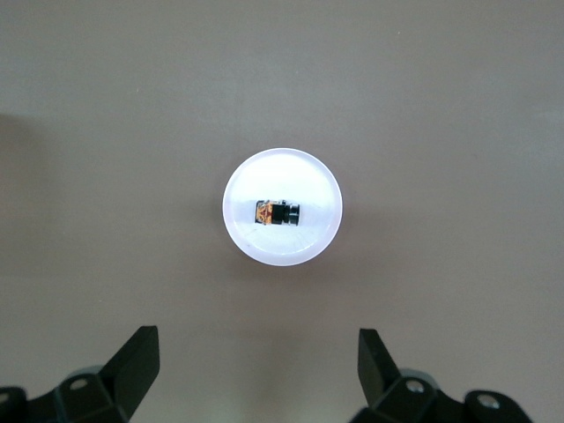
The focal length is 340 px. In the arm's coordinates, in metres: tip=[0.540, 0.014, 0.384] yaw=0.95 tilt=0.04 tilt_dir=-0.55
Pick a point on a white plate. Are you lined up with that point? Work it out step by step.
White plate: at (291, 175)
Going straight down, the gripper lands at: (273, 215)
Offset right in the picture ≈ 0.028 m
Offset up in the picture ≈ 0.058 m
Picture right, in the arm's axes = (cos(yaw), sin(yaw)) = (cos(0.95), sin(0.95)) = (0.582, 0.813)
Picture up, in the arm's axes = (-sin(yaw), cos(yaw)) = (-0.813, 0.582)
Move = offset right * picture right + offset up * picture up = 0.028 * (0.582, 0.813) + 0.058 * (-0.813, 0.582) = (-0.031, 0.057) m
Target = tip + move = (0.540, 0.014) + (-0.031, 0.057) = (0.509, 0.071) m
Length of the move = sqrt((-0.031)^2 + 0.057^2) = 0.065 m
Lined up (within 0.02 m)? 0.065 >= 0.02, so no
